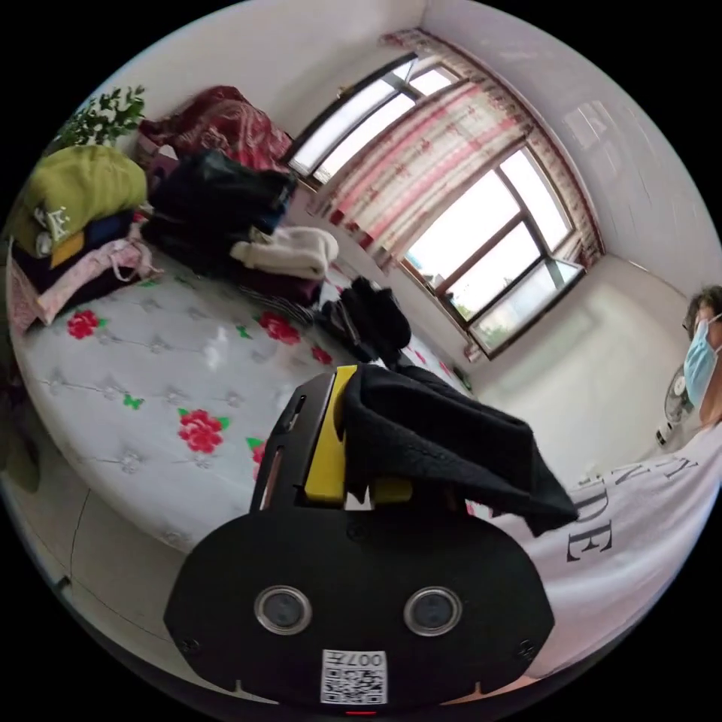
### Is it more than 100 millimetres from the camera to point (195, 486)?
yes

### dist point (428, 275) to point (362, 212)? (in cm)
Close to 98.7 centimetres.

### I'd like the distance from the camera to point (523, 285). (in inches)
Somewhere near 79.0 inches.

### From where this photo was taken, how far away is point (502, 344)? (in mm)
The depth is 1826 millimetres.

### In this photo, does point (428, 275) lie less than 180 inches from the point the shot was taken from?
yes

